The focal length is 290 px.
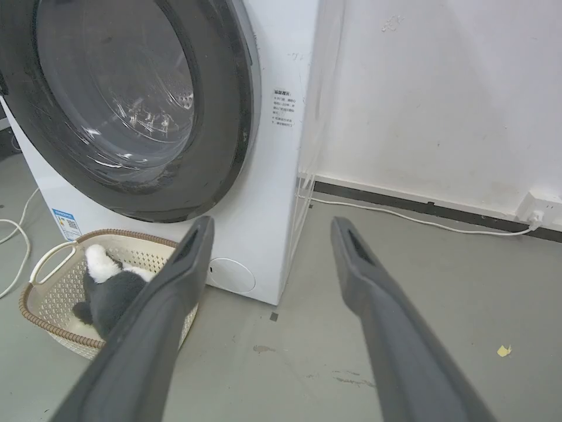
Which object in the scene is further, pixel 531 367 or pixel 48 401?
pixel 531 367

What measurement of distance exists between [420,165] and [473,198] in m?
0.207

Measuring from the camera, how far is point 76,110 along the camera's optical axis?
0.501 meters

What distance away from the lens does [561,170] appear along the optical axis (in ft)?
2.710

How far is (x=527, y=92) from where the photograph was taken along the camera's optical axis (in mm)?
742

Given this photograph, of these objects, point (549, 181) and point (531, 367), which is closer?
point (531, 367)

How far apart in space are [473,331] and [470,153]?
49.8 cm

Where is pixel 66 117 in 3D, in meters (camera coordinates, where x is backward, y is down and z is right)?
(-0.494, -0.172, -0.394)

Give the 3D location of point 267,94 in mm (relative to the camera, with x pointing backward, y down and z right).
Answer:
(-376, -155, -19)

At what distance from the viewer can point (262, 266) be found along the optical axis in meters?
0.578

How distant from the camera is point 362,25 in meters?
0.744

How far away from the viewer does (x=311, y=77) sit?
1.206ft

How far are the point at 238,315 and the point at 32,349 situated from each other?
1.396ft

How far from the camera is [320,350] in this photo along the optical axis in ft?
1.998

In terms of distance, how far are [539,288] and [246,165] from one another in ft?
2.847

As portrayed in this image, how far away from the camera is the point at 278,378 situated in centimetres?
55.8

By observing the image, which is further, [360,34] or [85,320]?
[360,34]

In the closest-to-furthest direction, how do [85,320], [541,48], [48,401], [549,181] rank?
[48,401] → [85,320] → [541,48] → [549,181]

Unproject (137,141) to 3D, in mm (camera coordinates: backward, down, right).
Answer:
(-535, -135, -279)

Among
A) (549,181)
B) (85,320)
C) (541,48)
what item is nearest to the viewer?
(85,320)

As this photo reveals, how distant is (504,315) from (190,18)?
0.893 m

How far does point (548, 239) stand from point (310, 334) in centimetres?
88.3

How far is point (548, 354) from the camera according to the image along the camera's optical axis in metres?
0.637
